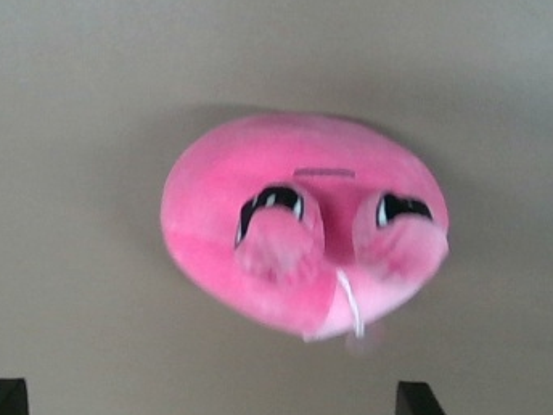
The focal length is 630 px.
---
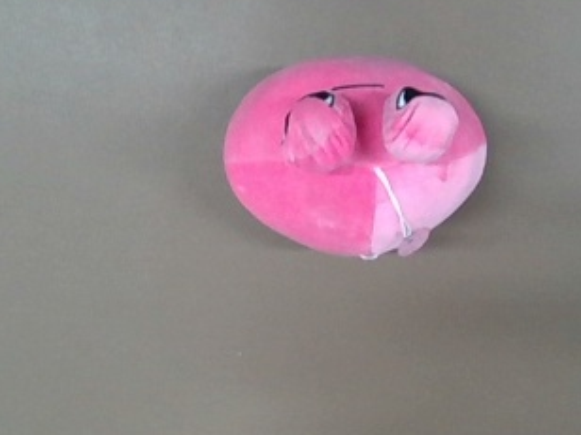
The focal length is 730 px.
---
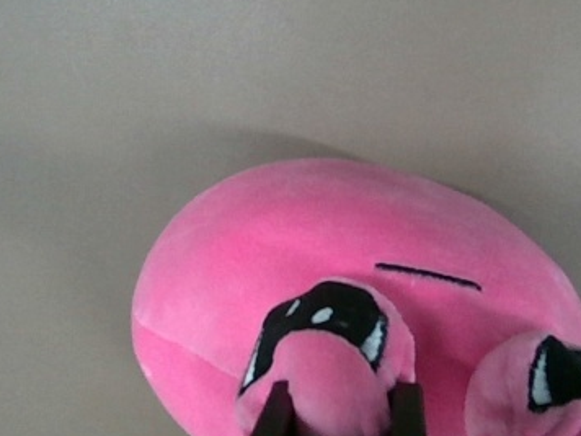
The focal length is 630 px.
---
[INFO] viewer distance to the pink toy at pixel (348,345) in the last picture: 15.7 centimetres.
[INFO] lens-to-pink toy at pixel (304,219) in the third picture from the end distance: 31.4 centimetres.
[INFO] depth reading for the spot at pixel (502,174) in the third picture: 31.2 centimetres.
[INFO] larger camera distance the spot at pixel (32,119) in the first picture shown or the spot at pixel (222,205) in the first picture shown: The spot at pixel (32,119) in the first picture shown.
